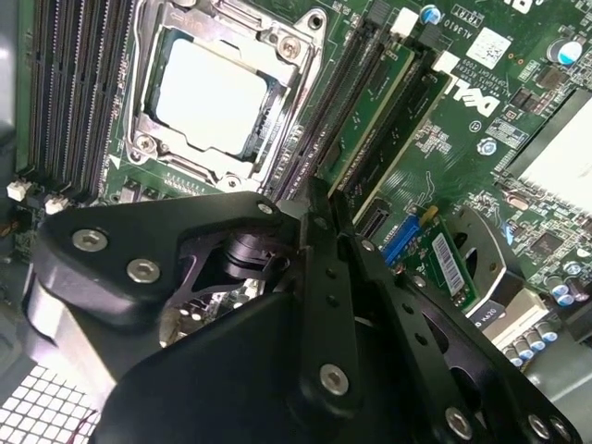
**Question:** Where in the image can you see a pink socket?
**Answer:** I don't see a pink socket.

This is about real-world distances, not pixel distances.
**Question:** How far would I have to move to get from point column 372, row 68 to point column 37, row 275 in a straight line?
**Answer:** They're about 5.4 in apart.

